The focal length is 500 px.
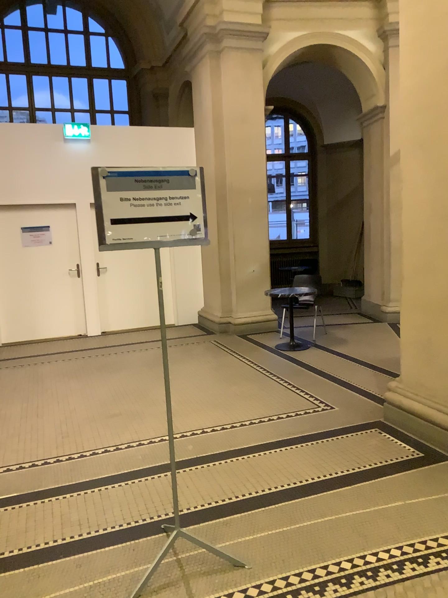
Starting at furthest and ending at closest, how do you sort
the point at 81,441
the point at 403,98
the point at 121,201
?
the point at 81,441 → the point at 403,98 → the point at 121,201

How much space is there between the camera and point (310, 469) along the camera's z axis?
2994 mm

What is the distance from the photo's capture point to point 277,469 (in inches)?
119

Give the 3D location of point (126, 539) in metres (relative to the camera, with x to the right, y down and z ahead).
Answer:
(-0.47, 1.19, 2.39)

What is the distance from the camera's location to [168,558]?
2.22 metres

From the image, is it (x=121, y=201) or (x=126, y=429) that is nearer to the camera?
(x=121, y=201)

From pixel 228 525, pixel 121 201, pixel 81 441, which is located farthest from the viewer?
pixel 81 441

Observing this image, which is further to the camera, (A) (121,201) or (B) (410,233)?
(B) (410,233)

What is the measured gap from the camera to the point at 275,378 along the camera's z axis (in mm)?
4879

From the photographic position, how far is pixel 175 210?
2066 mm

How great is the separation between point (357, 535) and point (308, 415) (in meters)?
1.53

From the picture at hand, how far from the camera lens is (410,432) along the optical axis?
3.39m

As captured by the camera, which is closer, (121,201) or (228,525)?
(121,201)

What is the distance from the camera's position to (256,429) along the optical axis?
12.0 ft

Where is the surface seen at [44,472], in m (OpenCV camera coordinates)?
(-1.12, 1.12, 3.10)

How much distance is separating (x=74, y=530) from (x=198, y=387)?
2315 mm

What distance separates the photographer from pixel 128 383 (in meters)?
4.88

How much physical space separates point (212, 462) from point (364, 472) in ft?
3.03

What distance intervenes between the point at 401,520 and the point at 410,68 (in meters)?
2.71

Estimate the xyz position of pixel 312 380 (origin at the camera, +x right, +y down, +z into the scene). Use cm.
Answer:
(85, 84, 470)

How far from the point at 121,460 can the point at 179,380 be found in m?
1.74

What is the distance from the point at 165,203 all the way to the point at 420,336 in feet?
7.19

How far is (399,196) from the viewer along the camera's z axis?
3.58m
